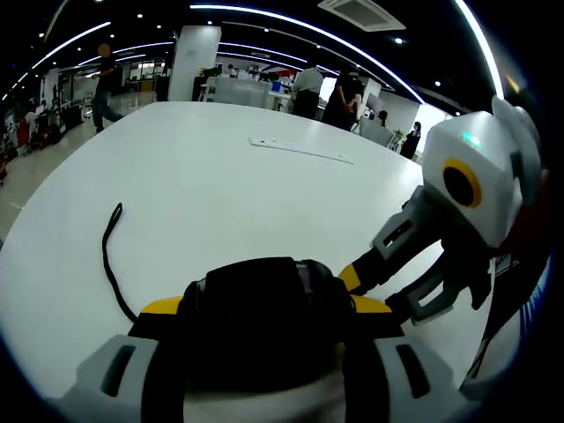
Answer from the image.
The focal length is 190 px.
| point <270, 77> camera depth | 472 centimeters |
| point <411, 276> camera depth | 20 centimeters |
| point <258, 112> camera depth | 73 centimeters |
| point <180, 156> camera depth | 28 centimeters |
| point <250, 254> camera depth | 17 centimeters |
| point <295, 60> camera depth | 454 centimeters |
